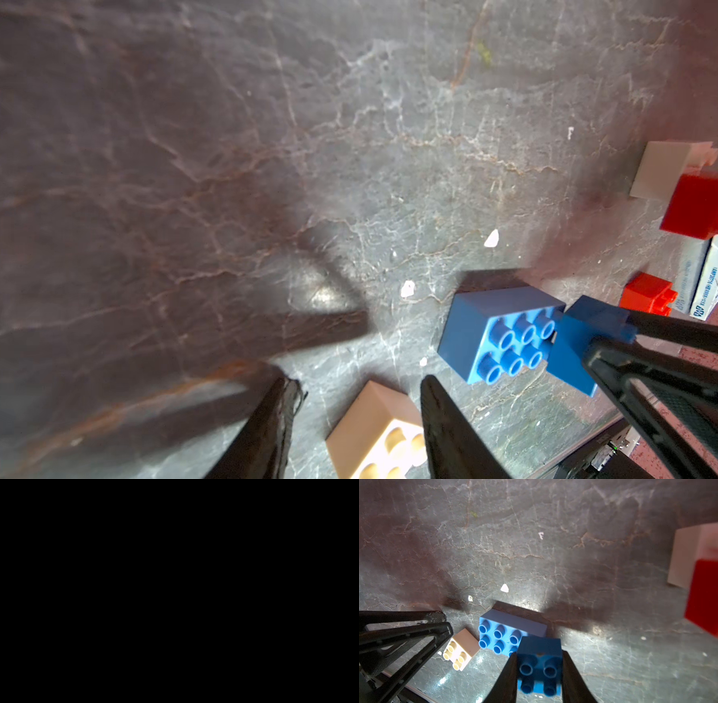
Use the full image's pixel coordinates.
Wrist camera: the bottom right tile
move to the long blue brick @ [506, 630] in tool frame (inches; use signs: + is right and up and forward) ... -1.1, +0.1, +1.0
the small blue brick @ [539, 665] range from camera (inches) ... 3.4
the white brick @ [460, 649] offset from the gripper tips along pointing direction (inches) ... 1.4
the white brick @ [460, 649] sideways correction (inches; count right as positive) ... -3.4
